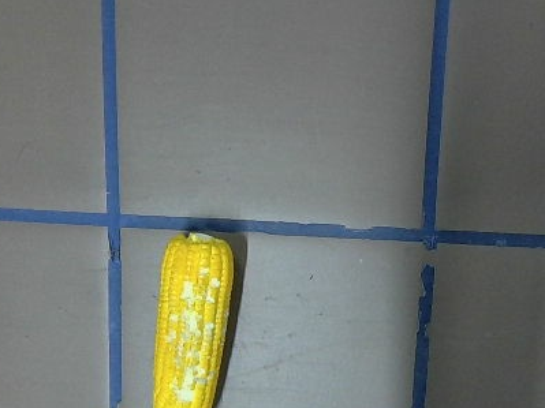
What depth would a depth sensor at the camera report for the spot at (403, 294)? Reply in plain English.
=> Depth: 19 inches.
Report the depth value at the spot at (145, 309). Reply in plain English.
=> It's 20 inches away.
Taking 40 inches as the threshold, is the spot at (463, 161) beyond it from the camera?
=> no
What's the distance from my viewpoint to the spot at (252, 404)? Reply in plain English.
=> The spot at (252, 404) sits about 20 inches away.
